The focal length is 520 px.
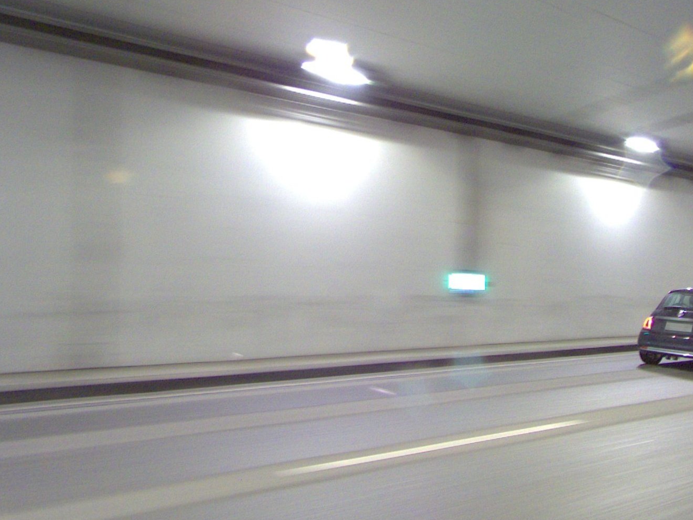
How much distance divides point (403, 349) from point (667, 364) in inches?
182

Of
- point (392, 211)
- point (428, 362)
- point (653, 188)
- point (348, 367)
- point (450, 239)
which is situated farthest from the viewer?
point (653, 188)

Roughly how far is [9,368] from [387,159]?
6950mm

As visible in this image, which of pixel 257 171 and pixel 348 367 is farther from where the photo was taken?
pixel 257 171

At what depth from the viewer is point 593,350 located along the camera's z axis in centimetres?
1022

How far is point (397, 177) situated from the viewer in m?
10.4

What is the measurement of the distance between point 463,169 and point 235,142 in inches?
193

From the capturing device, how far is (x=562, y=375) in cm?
758

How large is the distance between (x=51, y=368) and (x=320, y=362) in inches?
144

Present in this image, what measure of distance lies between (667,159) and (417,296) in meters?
9.33

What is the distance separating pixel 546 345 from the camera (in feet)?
34.2

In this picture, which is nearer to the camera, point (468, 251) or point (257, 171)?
point (257, 171)

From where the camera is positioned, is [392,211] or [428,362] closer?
[428,362]

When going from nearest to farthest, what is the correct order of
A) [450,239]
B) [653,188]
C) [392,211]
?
[392,211] → [450,239] → [653,188]

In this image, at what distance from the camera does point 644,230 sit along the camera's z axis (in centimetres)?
1411

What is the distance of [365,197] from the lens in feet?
32.8

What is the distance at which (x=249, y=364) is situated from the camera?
7.63 meters

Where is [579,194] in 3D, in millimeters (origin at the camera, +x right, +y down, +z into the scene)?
(5908, -1593, 12879)

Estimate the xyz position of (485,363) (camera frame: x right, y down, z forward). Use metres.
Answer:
(2.43, 1.73, 8.85)

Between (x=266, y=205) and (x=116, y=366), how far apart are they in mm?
3438

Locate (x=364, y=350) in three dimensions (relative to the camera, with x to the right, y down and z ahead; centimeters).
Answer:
(32, 152, 900)

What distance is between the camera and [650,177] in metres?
14.3

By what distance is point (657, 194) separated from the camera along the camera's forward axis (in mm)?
14414
